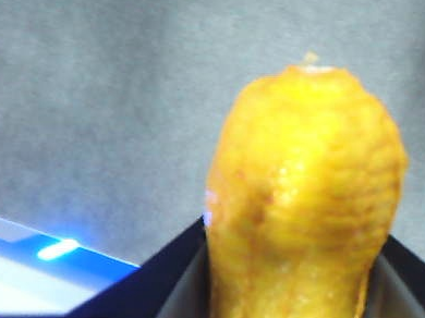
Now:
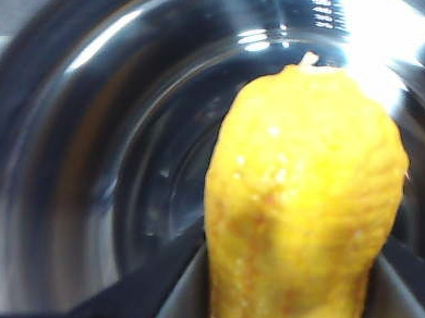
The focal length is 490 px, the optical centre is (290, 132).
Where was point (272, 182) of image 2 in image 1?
moved
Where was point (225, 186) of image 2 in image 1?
moved
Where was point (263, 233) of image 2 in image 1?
moved
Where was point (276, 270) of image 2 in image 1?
moved
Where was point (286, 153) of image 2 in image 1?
moved
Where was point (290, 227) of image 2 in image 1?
moved
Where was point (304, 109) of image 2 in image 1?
moved
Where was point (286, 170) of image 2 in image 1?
moved
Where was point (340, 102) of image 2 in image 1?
moved
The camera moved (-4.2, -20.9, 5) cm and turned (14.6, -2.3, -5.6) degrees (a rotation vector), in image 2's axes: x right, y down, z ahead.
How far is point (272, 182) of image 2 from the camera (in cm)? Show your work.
Same point in image 1: it moved, so can't triangulate
Depth ~ 8.8 cm
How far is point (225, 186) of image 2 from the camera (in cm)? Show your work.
Same point in image 1: it moved, so can't triangulate
Depth ~ 9.3 cm
